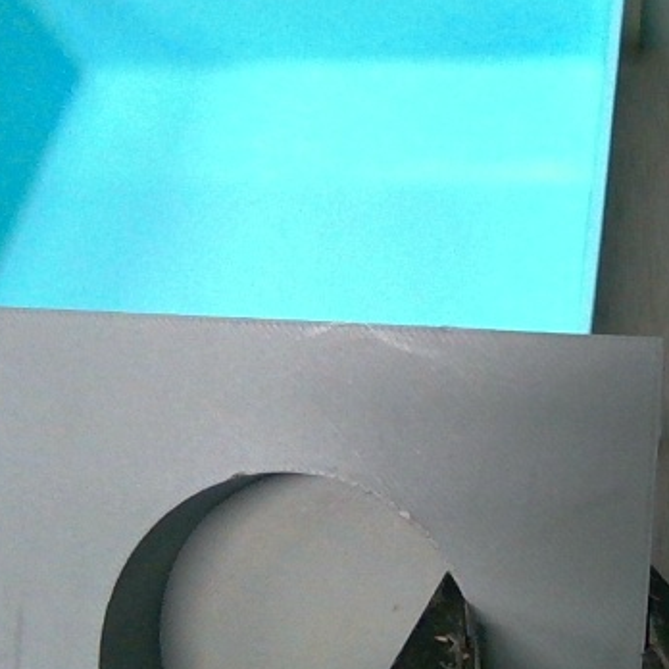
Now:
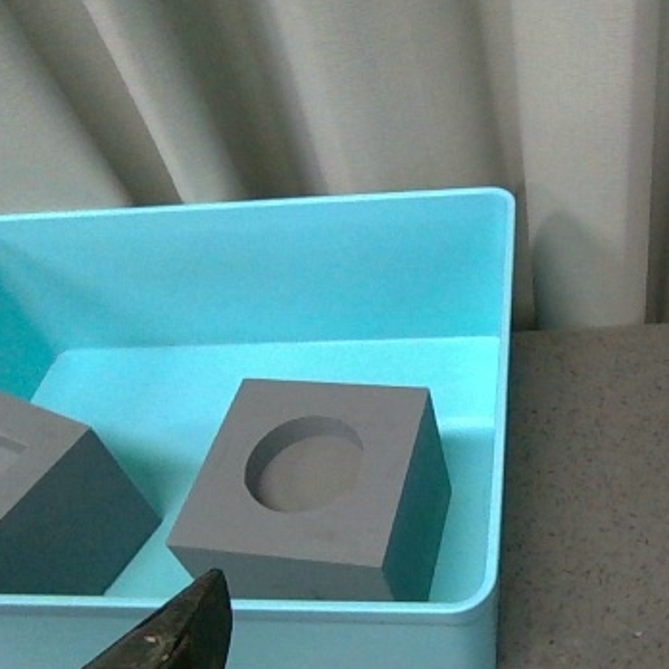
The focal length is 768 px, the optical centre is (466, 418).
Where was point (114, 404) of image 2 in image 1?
[149, 131]
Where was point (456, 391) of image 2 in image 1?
[540, 125]
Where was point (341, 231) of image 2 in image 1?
out of view
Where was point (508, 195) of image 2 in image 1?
out of view
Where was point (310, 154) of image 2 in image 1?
out of view
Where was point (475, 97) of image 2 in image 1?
out of view
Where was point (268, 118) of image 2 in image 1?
out of view
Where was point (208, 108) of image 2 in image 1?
out of view
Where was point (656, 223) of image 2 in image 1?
out of view
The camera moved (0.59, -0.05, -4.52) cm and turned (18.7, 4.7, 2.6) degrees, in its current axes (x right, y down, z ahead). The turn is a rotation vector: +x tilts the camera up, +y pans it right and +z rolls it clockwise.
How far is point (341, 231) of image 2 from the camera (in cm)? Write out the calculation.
In image 1: out of view, so can't triangulate
Depth: about 42.4 cm
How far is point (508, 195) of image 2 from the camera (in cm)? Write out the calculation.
In image 1: out of view, so can't triangulate
Depth: about 39.2 cm
